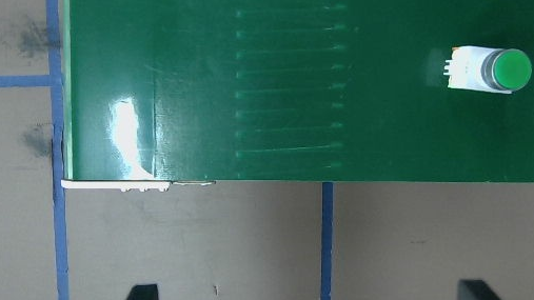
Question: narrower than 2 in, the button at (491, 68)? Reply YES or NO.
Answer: YES

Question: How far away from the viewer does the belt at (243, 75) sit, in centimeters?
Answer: ~36.6 cm

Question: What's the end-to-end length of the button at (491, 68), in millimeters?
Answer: ~63 mm

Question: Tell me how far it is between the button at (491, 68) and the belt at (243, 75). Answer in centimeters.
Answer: ~17.4 cm

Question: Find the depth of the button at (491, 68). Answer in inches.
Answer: ~13.1 in

